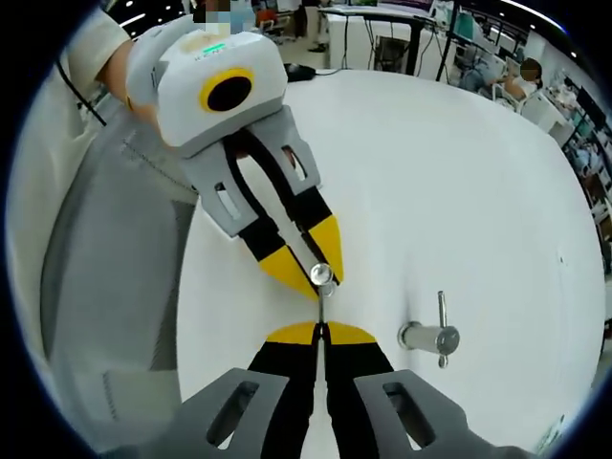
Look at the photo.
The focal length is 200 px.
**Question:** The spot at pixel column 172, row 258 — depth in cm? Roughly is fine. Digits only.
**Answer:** 23

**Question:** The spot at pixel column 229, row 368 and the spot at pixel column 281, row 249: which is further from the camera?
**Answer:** spot at pixel column 229, row 368

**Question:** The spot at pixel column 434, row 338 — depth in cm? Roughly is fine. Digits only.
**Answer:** 10

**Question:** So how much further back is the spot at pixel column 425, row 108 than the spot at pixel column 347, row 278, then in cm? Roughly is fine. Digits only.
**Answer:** 10

